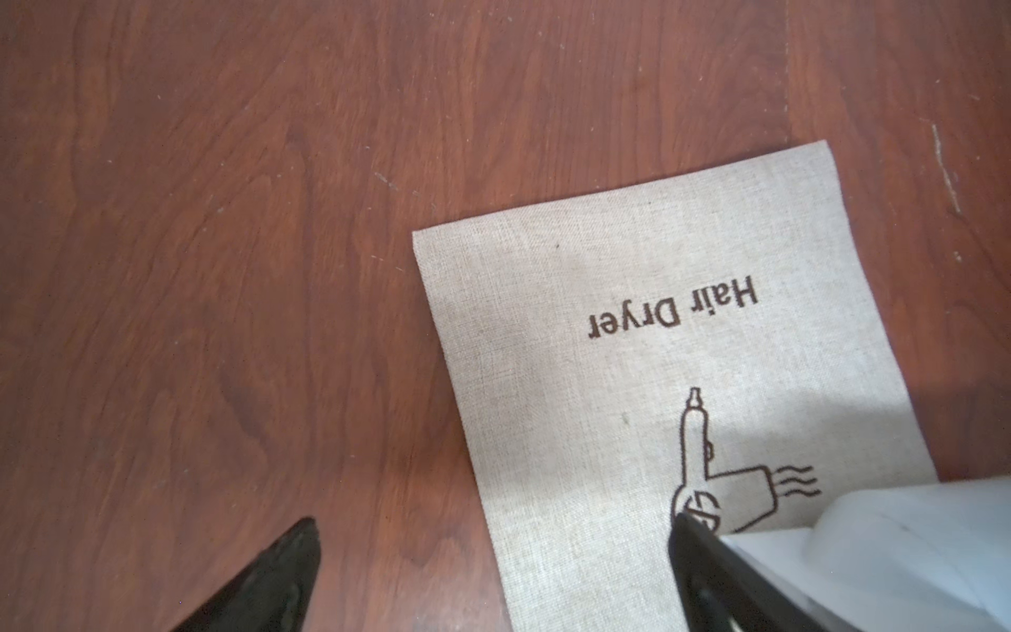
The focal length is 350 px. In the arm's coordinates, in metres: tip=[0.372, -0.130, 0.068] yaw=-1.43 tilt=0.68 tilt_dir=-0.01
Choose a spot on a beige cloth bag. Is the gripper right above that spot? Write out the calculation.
Beige cloth bag: at (672, 363)
Going straight down, the gripper lands at: (483, 480)
Gap right in the picture: about 0.087 m
Gap up in the picture: about 0.046 m
Picture right, in the arm's axes = (cos(yaw), sin(yaw)) = (cos(-1.43), sin(-1.43)) = (0.140, -0.990)
Picture up, in the arm's axes = (-sin(yaw), cos(yaw)) = (0.990, 0.140)
Move = gap right * picture right + gap up * picture up = 0.087 * (0.140, -0.990) + 0.046 * (0.990, 0.140) = (0.058, -0.080) m
Goal = tip + move = (0.372, -0.130) + (0.058, -0.080) = (0.430, -0.210) m
Distance to move = sqrt(0.058^2 + (-0.080)^2) = 0.099 m
Lined up (within 0.02 m)? 0.099 >= 0.02, so no
